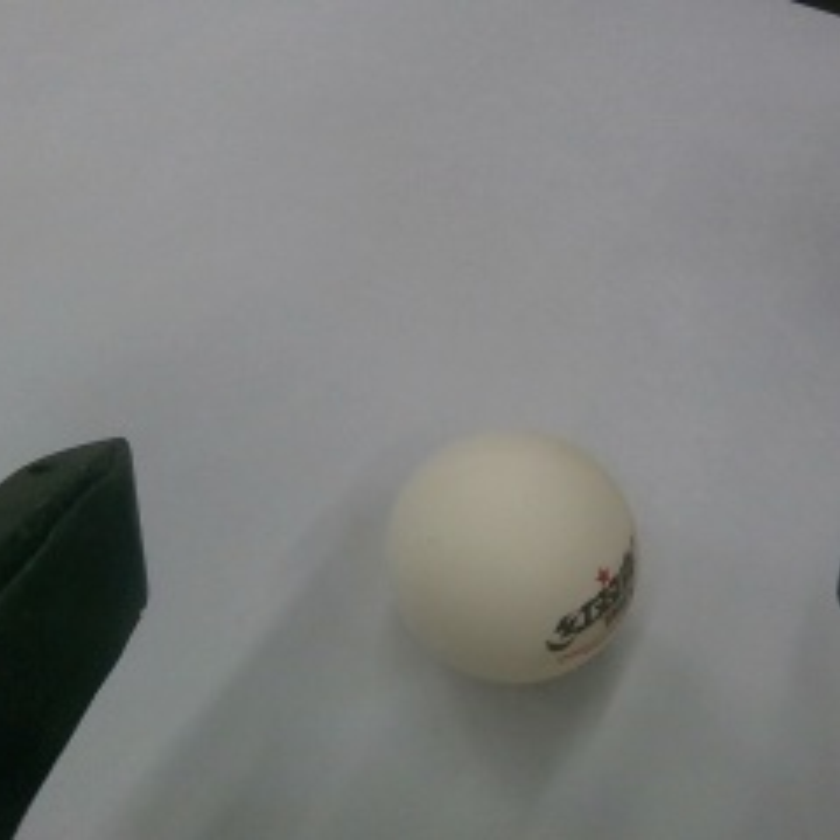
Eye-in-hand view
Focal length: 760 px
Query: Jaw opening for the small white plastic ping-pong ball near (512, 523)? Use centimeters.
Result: 3.5 cm
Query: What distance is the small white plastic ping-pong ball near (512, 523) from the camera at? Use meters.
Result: 0.107 m
